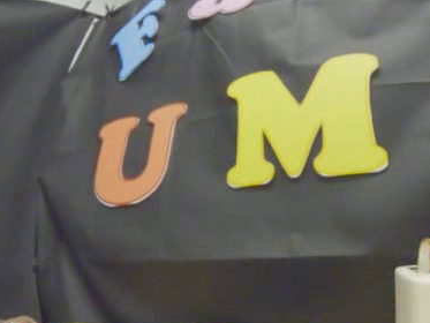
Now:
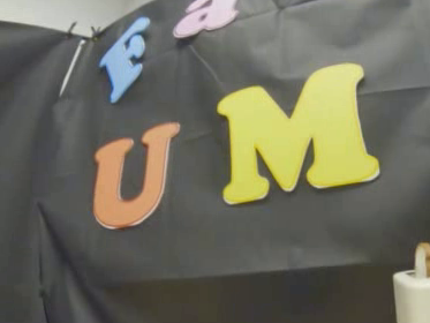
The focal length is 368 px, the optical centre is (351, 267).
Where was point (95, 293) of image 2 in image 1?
[89, 270]
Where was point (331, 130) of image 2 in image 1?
[341, 120]
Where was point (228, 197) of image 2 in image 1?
[232, 181]
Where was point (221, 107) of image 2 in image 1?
[231, 90]
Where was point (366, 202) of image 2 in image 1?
[371, 194]
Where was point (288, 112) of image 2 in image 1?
[299, 98]
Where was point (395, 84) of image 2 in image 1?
[409, 78]
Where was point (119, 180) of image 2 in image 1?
[122, 158]
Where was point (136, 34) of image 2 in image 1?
[150, 14]
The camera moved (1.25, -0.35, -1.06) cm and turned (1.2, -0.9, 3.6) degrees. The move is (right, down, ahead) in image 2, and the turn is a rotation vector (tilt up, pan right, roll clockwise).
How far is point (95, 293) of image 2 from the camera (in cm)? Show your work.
In image 1: (89, 270)
Lens distortion: too large to triangulate
Estimated depth ≈ 87.5 cm
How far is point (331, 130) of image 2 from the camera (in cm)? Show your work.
In image 1: (341, 120)
Lens distortion: too large to triangulate
Estimated depth ≈ 73.6 cm
